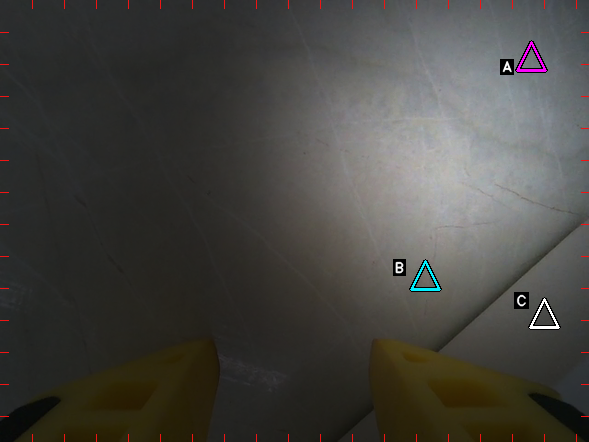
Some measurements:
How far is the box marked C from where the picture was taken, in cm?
10.0
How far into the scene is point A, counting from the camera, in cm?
9.1
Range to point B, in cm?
10.3
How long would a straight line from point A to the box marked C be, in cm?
6.9
